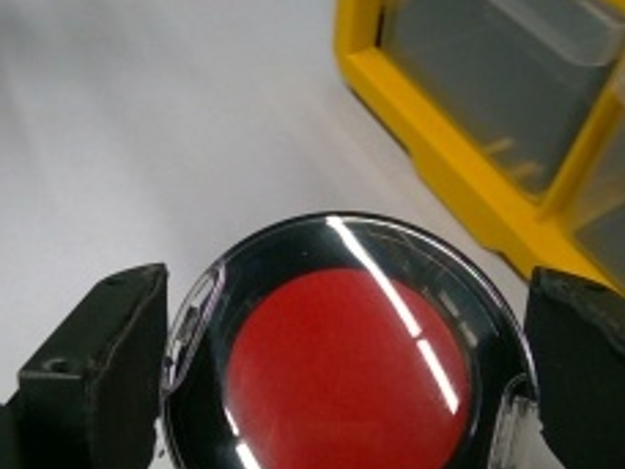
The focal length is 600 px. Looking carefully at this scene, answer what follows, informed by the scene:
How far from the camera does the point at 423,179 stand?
27.4 cm

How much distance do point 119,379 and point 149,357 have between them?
0.013 metres

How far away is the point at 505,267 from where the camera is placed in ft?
0.811

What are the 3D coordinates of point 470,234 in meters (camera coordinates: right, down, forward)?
(0.067, 0.000, 0.258)

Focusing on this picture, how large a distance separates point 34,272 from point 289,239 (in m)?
0.182

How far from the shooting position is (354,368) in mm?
85

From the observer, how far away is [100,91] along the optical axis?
1.009 ft

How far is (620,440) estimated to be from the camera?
7.3cm

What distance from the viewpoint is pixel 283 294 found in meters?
0.090

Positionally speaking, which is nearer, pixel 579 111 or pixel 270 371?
pixel 270 371

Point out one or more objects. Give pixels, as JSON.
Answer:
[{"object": "clear lid", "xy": [346, 390]}]

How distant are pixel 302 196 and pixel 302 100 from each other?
6.6 centimetres

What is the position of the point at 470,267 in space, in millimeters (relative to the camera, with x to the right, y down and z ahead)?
(23, 5, 90)

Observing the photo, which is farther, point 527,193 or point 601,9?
point 527,193

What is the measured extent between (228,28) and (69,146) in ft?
0.394

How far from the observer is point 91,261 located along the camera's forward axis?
242mm

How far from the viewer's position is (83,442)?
0.209 ft

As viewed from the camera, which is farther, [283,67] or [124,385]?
[283,67]
